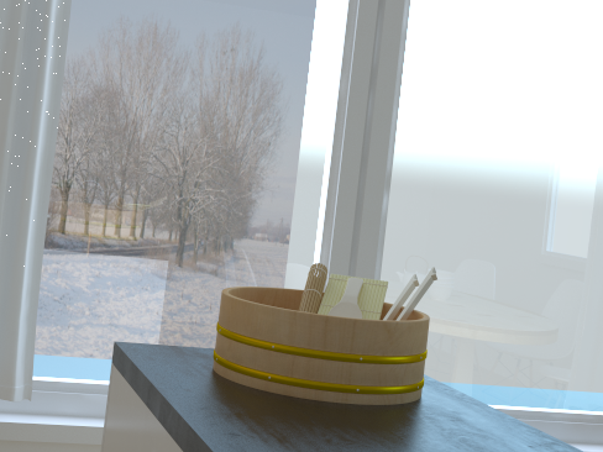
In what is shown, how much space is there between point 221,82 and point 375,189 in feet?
1.95

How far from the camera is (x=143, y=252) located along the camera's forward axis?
327 cm

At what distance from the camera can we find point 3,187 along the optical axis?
2934 millimetres

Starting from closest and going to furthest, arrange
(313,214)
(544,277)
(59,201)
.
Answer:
1. (59,201)
2. (313,214)
3. (544,277)

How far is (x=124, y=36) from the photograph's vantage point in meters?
3.20

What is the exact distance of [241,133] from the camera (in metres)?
3.34

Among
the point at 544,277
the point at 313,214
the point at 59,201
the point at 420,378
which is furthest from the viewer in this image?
the point at 544,277

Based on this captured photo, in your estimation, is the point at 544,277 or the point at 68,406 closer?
the point at 68,406

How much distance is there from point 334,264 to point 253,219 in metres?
0.29

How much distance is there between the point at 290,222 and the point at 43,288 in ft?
2.55

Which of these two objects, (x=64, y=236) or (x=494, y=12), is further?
(x=494, y=12)

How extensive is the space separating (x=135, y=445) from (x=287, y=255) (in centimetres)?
161

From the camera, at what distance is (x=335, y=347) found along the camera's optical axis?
71.7 inches

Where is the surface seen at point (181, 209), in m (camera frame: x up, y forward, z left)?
(0.05, 3.30, 0.36)

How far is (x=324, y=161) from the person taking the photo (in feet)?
11.3

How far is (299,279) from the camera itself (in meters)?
3.44

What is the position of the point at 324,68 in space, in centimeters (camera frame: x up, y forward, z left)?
(49, 341, -7)

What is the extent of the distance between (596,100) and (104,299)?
5.82ft

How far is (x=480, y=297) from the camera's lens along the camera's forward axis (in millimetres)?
3652

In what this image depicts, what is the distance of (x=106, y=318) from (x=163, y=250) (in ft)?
0.85

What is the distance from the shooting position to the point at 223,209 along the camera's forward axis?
3.34 m

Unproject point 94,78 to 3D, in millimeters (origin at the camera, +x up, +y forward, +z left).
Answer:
(434, 3181, 612)

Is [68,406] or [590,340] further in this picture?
[590,340]
